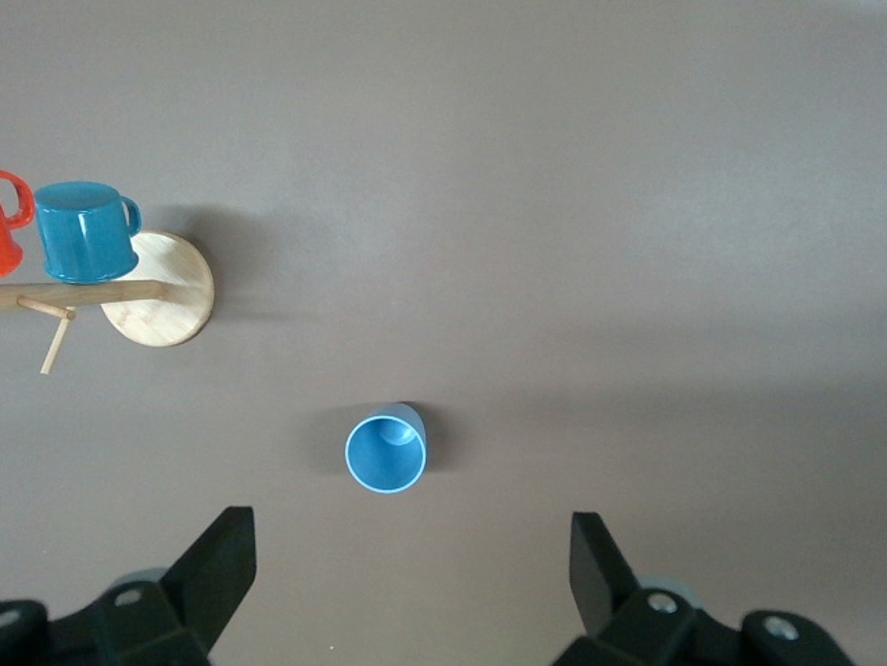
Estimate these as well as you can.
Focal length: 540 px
left or right from the fingertips to the red mug = left
the red mug distance from lens = 36.0 centimeters
Cam view up-or-down from the tool axis for the red mug = up
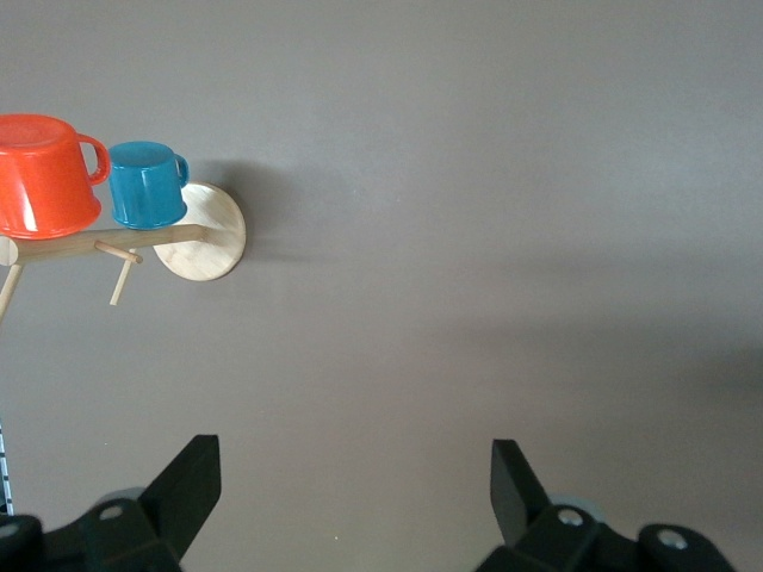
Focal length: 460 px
left or right from the fingertips to the red mug = left
the red mug distance from lens = 32.9 centimeters
Cam view up-or-down from the tool axis for the red mug = up
